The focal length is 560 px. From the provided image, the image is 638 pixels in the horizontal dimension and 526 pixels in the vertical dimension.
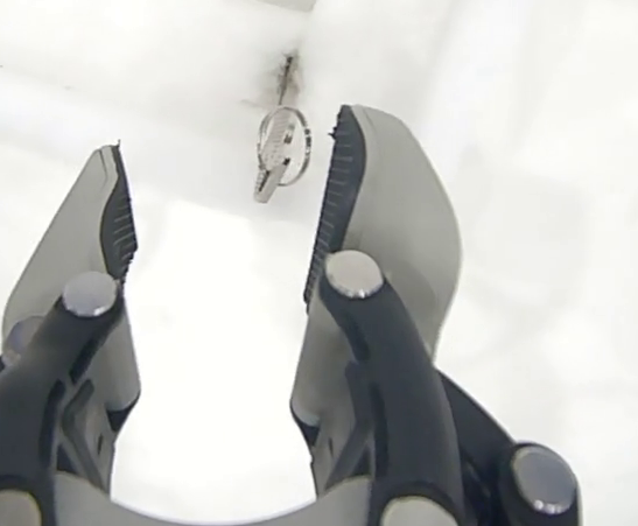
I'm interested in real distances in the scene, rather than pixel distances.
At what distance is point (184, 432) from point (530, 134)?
0.202m

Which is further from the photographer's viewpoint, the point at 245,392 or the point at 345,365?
the point at 245,392

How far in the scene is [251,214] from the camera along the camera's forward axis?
0.206 m

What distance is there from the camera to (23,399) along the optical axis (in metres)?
0.071

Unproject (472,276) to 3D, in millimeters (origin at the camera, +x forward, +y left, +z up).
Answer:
(218, -55, -4)

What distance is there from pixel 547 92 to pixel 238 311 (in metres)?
0.140

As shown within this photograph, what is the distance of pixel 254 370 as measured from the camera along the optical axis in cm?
25.1

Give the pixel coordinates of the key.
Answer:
(278, 153)

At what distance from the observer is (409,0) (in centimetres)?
13.9

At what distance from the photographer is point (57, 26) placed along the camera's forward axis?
0.454 feet

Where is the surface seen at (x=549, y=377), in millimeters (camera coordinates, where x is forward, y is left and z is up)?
(242, -88, -43)

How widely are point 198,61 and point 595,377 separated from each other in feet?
0.638

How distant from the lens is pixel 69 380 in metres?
0.075

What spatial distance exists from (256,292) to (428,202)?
5.51 inches

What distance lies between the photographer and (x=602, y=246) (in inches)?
8.16

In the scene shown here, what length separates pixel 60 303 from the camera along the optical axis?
86mm
